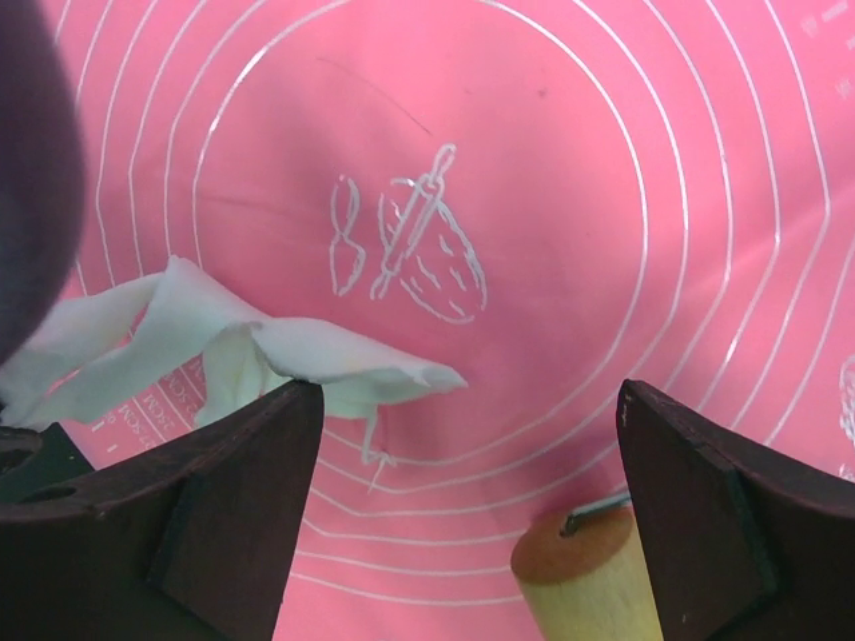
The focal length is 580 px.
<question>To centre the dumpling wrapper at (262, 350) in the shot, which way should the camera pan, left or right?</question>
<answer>left</answer>
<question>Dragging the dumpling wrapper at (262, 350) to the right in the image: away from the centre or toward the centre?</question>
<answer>toward the centre</answer>
